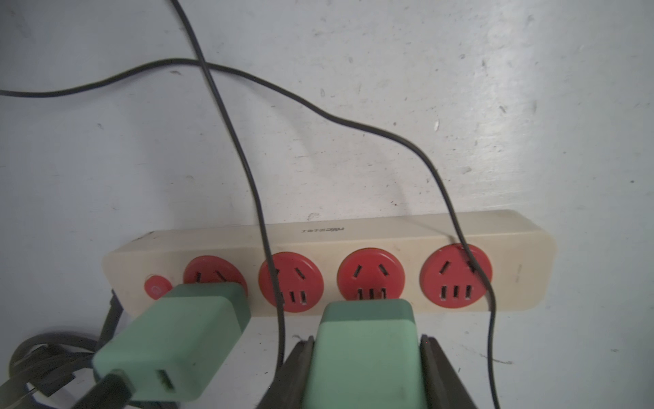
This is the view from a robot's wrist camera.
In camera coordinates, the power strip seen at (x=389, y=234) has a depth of 118 mm.
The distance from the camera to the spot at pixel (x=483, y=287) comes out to 120 mm.
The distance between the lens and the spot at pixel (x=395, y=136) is 125 mm.
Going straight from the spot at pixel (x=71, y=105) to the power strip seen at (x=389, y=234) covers 194 mm.
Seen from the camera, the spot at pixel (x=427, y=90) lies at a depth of 118 mm.
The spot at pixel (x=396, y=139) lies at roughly 126 mm from the camera.
